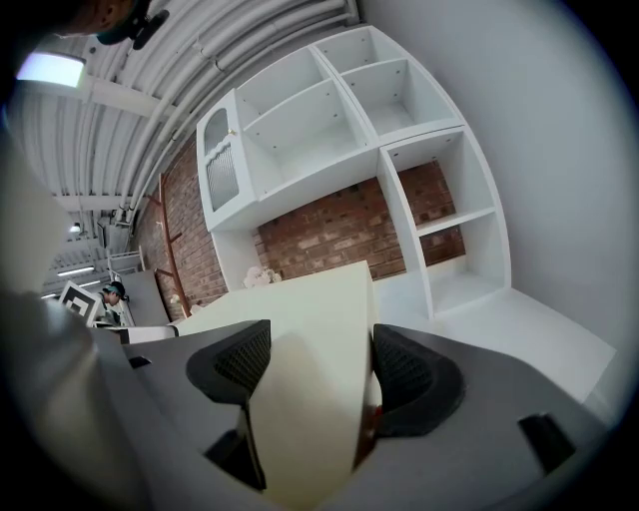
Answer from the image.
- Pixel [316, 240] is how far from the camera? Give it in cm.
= 76.2
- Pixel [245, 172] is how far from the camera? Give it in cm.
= 46.4
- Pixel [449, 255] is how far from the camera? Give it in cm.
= 57.4
